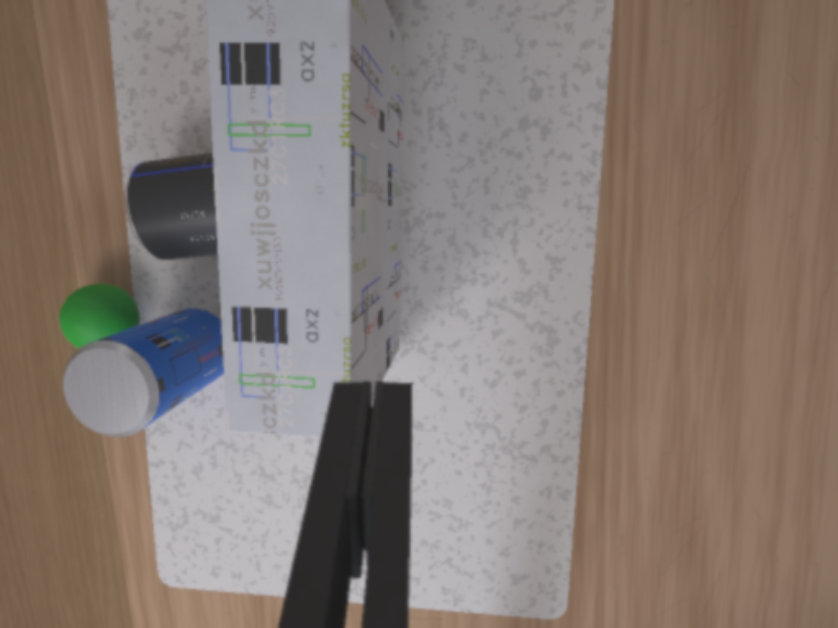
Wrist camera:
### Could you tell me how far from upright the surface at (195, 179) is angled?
63°

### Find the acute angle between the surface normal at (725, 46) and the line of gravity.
0°

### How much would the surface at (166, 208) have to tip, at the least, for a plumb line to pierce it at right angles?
1°

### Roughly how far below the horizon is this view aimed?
77°

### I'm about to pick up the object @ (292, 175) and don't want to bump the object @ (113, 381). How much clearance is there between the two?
7.6 centimetres

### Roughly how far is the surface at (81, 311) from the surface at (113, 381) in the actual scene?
10.2 centimetres

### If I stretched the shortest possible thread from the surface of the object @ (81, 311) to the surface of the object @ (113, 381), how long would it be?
1.1 centimetres

